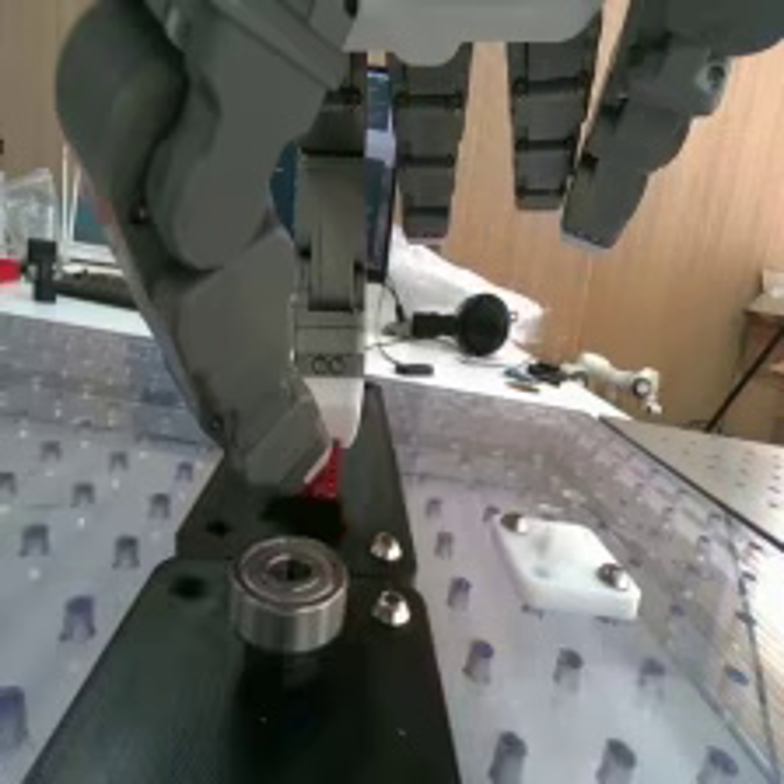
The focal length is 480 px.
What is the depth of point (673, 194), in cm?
267.6
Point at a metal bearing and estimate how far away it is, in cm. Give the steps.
Pixel: (288, 593)
Endpoints: (232, 596), (344, 596)
Span in pixels = 344 - 232 = 112 px
Real span ~ 2.2 cm
Distance = focal length * real span / span in pixels = 480 * 2.2 / 112 = 9.4 cm
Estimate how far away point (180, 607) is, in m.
0.11
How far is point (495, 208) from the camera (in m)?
2.54
